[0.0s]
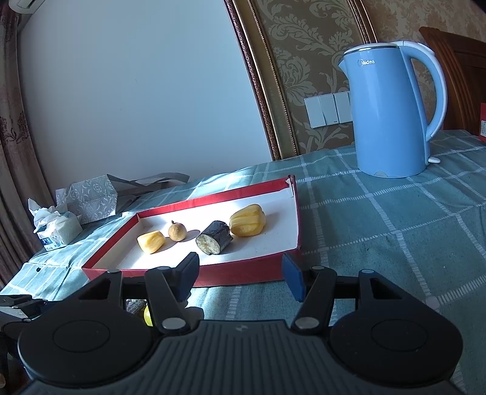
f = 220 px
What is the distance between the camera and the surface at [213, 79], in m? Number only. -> 0.654
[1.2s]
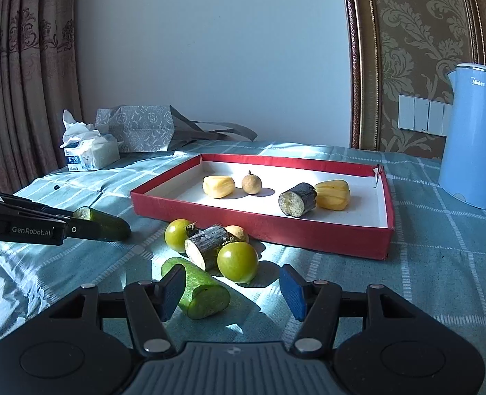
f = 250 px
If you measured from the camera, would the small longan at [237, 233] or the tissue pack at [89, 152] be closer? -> small longan
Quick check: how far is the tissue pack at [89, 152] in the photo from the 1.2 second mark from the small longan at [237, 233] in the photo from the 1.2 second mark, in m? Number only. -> 0.494
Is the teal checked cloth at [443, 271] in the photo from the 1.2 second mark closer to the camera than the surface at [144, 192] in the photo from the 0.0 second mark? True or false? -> True.
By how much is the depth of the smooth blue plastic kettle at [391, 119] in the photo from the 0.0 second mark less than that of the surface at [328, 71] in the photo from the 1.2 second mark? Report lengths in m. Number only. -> 0.359
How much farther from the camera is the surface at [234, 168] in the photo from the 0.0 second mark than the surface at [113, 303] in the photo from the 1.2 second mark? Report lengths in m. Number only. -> 0.693
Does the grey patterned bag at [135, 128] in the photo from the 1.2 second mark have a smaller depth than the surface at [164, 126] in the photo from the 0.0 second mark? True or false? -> True.
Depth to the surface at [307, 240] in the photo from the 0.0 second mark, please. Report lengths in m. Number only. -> 0.259
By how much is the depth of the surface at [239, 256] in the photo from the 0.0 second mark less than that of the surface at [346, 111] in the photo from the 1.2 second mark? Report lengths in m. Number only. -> 0.413
